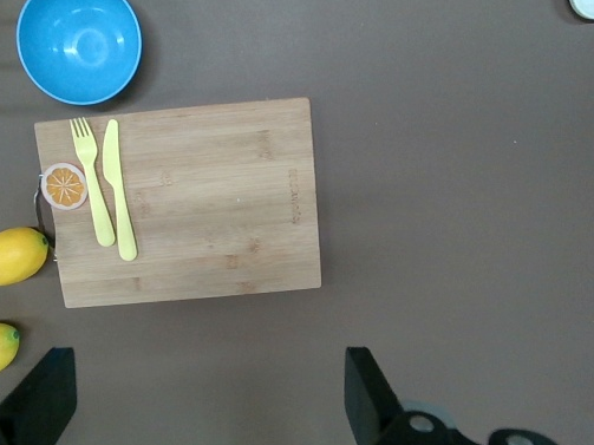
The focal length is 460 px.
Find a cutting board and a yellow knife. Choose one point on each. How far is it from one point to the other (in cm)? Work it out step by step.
Cutting board: at (219, 176), depth ≈ 55.7 cm
Yellow knife: at (111, 149), depth ≈ 54.9 cm
Difference in the image plane ≈ 13.3 cm
Depth difference = 55.7 - 54.9 = 0.8 cm
Straight-line distance = sqrt(difference in the image plane^2 + depth difference^2) = sqrt(13.3^2 + 0.8^2) = 13.3 cm
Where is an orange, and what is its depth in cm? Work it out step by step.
Position in the image: (64, 182)
Opposite edges: (64, 163), (64, 209)
Size in pixels = 209 - 163 = 46 px
Real size ≈ 5.7 cm
Distance from the camera = focal length * real size / size in pixels = 460 * 5.7 / 46 = 57.0 cm
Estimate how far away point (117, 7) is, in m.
0.508
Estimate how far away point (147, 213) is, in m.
0.565
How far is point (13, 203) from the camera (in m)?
0.575
